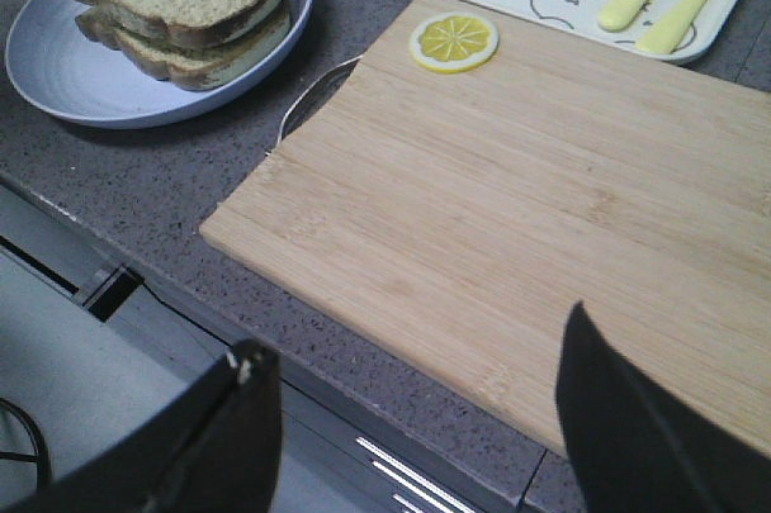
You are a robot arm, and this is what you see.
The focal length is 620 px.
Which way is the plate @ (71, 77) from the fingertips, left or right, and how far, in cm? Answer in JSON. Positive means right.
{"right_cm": -24.6}
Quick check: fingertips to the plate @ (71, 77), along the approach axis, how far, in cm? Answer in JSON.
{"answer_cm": 36.3}
